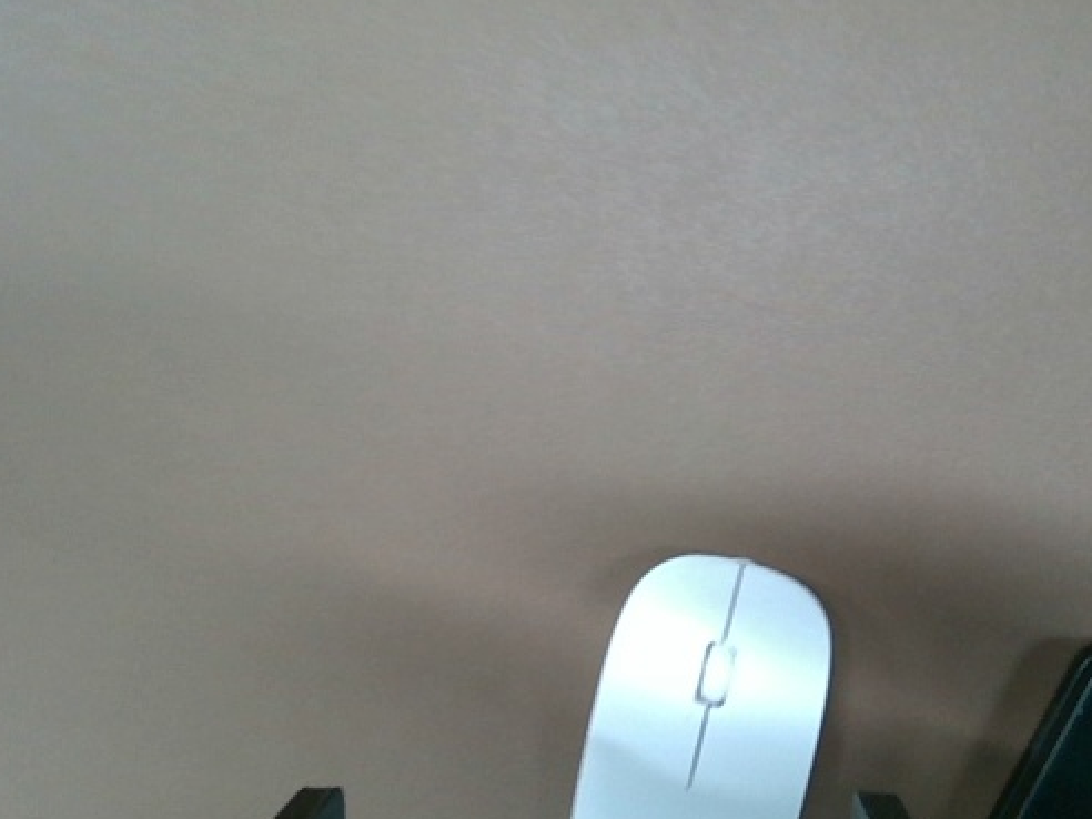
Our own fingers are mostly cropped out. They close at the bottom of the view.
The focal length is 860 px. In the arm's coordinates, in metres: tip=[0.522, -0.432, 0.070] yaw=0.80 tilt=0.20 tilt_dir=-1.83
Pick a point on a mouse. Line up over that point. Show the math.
Mouse: at (700, 749)
Spot straight below the gripper: (656, 684)
Offset right in the picture ~ 0.012 m
Offset up in the picture ~ -0.016 m
Picture right, in the arm's axes = (cos(yaw), sin(yaw)) = (cos(0.80), sin(0.80)) = (0.697, 0.717)
Picture up, in the arm's axes = (-sin(yaw), cos(yaw)) = (-0.717, 0.697)
Move = offset right * picture right + offset up * picture up = 0.012 * (0.697, 0.717) + (-0.016) * (-0.717, 0.697) = (0.020, -0.003) m
New position = tip + move = (0.522, -0.432) + (0.020, -0.003) = (0.542, -0.435) m
Distance to move = sqrt(0.020**2 + (-0.003)**2) = 0.02022 m
Already lined up (within 0.02 m)? 0.02022 >= 0.02, so no
